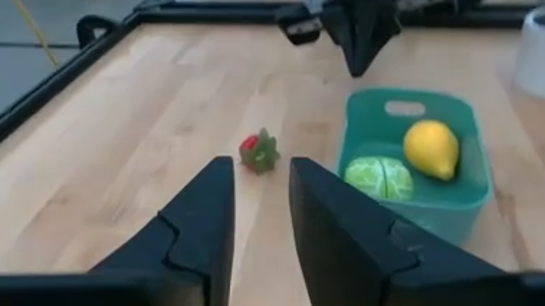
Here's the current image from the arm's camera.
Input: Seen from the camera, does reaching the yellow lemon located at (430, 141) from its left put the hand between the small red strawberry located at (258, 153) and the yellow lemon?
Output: yes
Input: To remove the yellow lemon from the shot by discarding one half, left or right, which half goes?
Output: right
